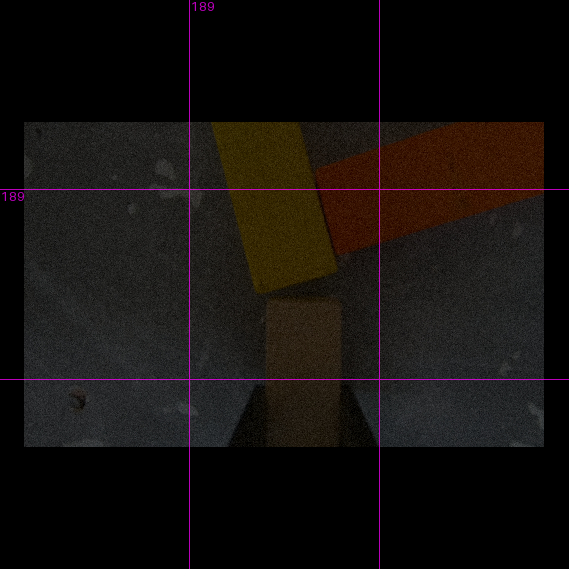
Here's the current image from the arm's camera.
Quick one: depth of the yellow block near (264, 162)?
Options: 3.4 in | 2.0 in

3.4 in

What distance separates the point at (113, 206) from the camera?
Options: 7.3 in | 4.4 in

4.4 in

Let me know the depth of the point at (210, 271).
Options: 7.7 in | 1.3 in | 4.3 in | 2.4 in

4.3 in

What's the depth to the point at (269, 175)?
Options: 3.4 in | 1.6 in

3.4 in

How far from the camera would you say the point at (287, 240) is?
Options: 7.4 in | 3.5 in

3.5 in

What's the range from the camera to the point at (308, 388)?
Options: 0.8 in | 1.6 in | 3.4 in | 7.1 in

3.4 in

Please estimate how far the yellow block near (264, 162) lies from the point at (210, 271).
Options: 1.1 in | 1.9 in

1.9 in

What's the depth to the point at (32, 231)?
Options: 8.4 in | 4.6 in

4.6 in

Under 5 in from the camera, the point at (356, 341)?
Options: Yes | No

Yes

